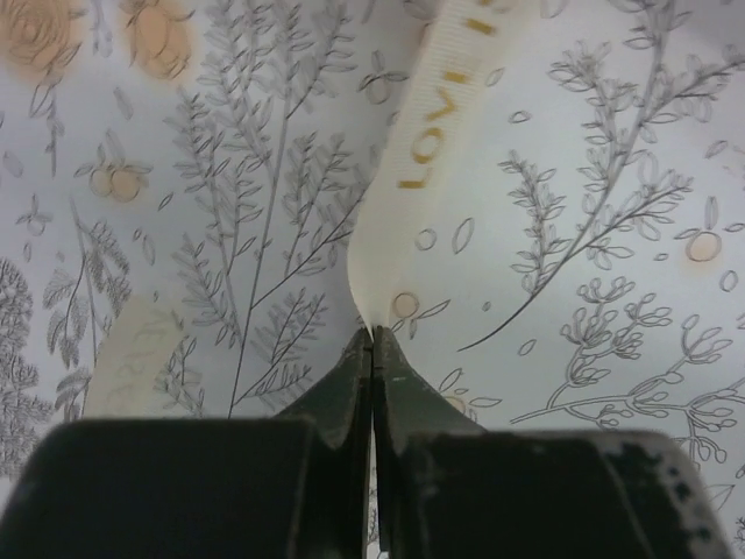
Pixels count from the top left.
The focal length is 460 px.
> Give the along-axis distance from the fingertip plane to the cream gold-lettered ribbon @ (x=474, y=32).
5 centimeters.
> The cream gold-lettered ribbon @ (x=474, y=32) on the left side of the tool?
No.
